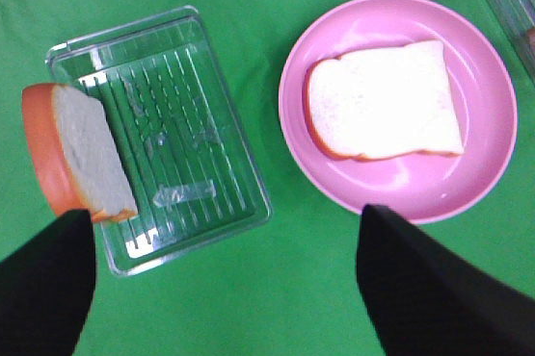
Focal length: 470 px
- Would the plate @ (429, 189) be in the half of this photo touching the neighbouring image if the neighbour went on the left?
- No.
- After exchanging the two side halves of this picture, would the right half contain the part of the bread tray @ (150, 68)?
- Yes.
